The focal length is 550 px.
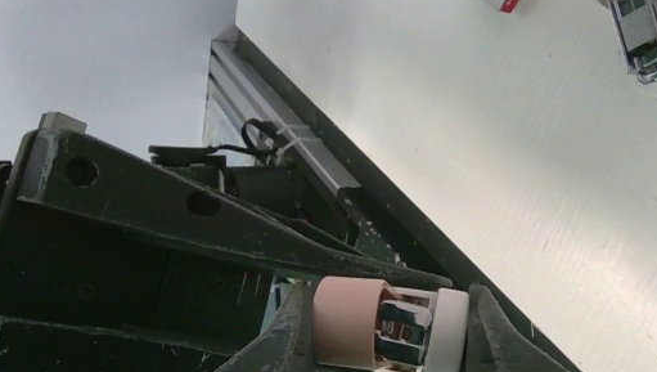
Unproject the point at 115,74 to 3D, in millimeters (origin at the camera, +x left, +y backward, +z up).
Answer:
(247, -700, 130)

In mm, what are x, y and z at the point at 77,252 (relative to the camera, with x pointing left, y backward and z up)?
(69, -164, -19)

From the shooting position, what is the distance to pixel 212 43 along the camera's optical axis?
72.4 centimetres

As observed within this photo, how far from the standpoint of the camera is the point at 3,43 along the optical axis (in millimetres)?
641

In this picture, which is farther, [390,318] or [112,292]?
[112,292]

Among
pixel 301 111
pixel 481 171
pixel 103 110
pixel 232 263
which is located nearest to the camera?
pixel 232 263

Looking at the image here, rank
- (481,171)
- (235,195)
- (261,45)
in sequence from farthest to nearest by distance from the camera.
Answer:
(261,45)
(235,195)
(481,171)

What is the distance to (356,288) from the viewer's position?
5.21 inches

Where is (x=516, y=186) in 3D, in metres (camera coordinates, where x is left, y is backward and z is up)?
(-0.098, -0.278, 0.000)

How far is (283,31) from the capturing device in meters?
0.54

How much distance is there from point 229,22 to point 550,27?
0.53 meters

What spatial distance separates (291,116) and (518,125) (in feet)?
0.97

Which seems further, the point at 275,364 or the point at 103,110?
the point at 103,110

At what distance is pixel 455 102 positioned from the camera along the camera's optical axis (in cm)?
32.1

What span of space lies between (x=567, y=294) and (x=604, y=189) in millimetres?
54

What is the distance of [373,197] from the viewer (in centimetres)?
41.7

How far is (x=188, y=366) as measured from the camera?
6.30 inches

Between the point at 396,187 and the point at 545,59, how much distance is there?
150mm

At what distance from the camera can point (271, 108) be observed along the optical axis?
562 millimetres

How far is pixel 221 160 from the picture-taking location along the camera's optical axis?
17.86 inches

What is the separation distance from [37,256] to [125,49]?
0.58 m

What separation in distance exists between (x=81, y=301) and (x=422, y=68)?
24.8 cm

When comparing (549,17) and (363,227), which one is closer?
(549,17)
